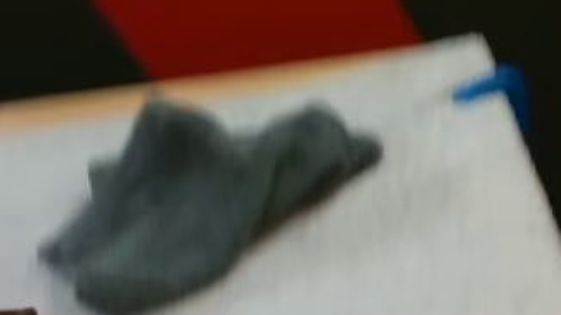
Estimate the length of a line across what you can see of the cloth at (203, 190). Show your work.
Physical size ≈ 10.7 cm
Edge pixels: (143, 109), (245, 247)
Size in pixels = √((245 − 143)² + (247 − 109)²) = 172 px
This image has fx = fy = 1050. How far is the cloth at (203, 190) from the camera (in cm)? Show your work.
Distance from the camera = focal length × physical size / size in pixels = 1050 × 10.7 / 172 = 65.3 cm
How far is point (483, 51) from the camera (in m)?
0.838
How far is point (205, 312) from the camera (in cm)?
64.4
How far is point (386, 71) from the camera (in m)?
0.832
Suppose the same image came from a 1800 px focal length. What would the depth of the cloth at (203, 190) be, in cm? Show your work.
Distance from the camera = focal length × physical size / size in pixels = 1800 × 10.7 / 172 = 112.0 cm
